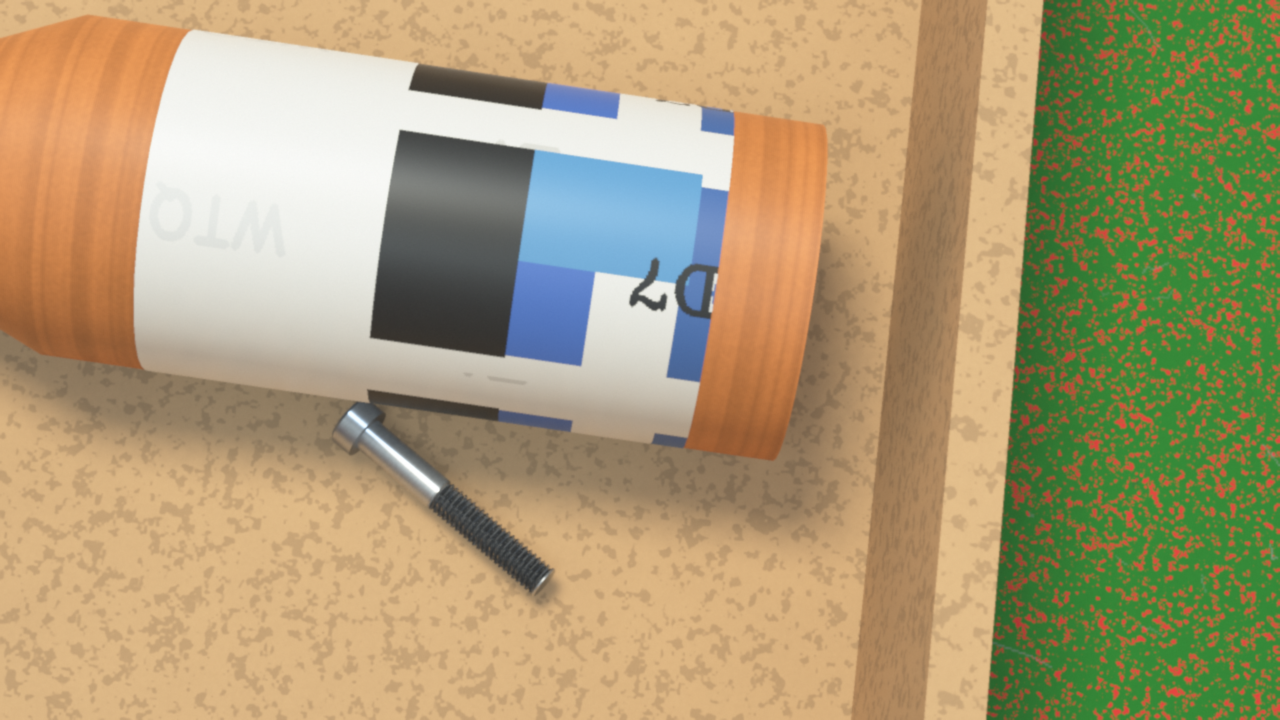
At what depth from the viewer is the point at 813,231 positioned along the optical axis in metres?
0.38

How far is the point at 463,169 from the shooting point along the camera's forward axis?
1.249 feet

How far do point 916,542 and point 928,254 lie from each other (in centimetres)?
5.5

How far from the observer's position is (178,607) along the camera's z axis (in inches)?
16.19

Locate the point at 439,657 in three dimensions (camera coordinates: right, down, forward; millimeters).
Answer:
(-33, 49, 412)

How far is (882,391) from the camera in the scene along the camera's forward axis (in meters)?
0.43

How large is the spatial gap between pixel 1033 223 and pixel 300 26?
137 millimetres

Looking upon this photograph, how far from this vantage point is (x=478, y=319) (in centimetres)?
38.2

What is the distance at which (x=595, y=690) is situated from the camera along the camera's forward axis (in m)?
0.41

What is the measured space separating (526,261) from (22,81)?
3.26 inches

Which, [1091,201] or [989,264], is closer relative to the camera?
[989,264]

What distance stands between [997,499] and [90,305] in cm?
14.2

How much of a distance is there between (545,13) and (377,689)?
0.13 m

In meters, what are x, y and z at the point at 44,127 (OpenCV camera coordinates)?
(-0.091, -0.035, 0.378)

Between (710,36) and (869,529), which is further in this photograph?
(710,36)

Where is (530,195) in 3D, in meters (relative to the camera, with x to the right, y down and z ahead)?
(-0.017, -0.025, 0.380)

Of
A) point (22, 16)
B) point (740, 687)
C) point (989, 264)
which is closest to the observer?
point (989, 264)

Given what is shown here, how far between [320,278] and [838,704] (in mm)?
113

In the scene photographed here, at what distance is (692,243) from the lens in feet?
1.25

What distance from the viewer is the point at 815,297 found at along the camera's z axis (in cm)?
43.9

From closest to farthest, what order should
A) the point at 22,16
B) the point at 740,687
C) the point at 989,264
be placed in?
the point at 989,264
the point at 740,687
the point at 22,16

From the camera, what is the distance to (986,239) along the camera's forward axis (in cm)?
36.6
